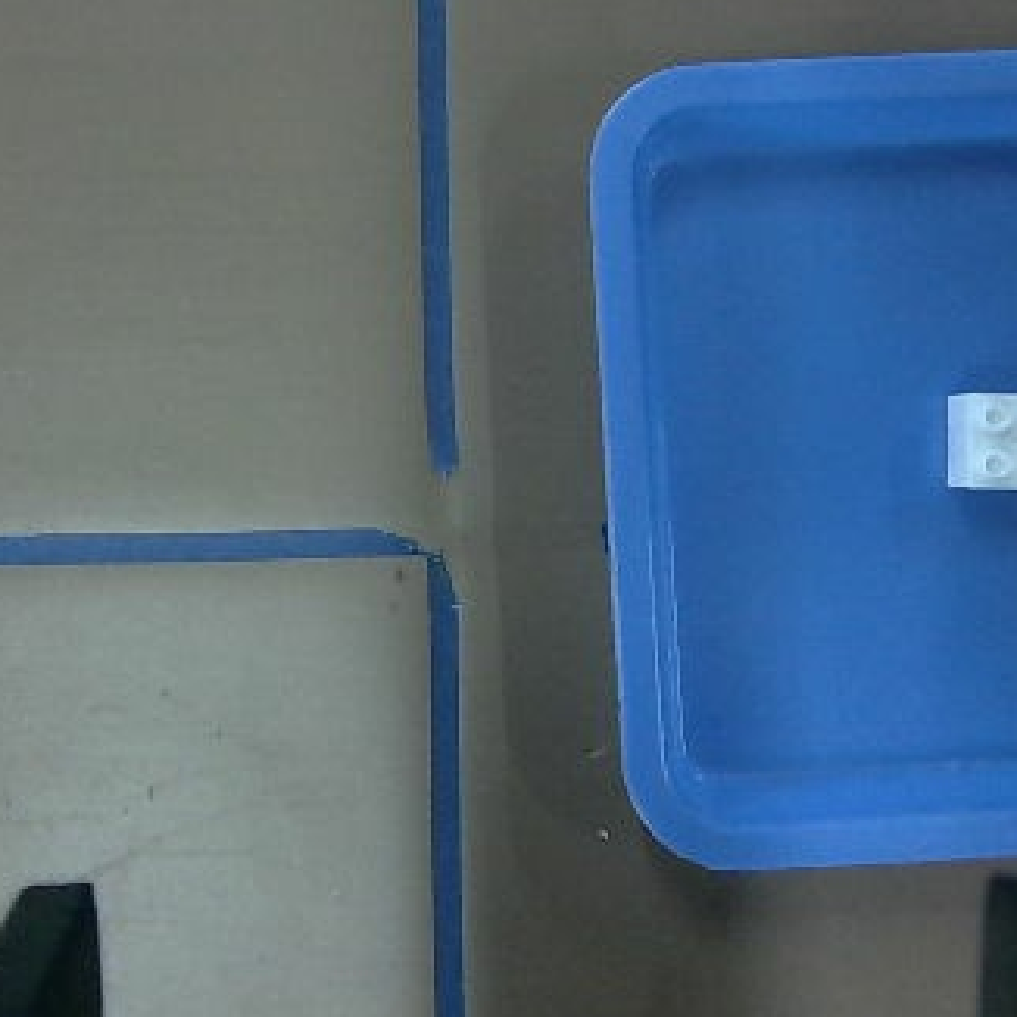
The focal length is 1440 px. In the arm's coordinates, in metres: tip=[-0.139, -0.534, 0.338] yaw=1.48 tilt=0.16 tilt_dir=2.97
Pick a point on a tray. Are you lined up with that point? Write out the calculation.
Tray: at (881, 666)
Spot straight below the gripper: (460, 593)
Gap right in the image ≈ 0.147 m
Gap up in the image ≈ -0.026 m
Image right, in the arm's axes = (cos(yaw), sin(yaw)) = (cos(1.48), sin(1.48)) = (0.091, 0.996)
Image up, in the arm's axes = (-sin(yaw), cos(yaw)) = (-0.996, 0.091)
Move = gap right × image right + gap up × image up = 0.147 × (0.091, 0.996) + (-0.026) × (-0.996, 0.091) = (0.039, 0.144) m
New position = tip + move = (-0.139, -0.534) + (0.039, 0.144) = (-0.100, -0.390) m
Length of the move = √(0.039² + 0.144²) = 0.149 m
Lined up (within 0.02 m)? 0.149 ≥ 0.02, so no
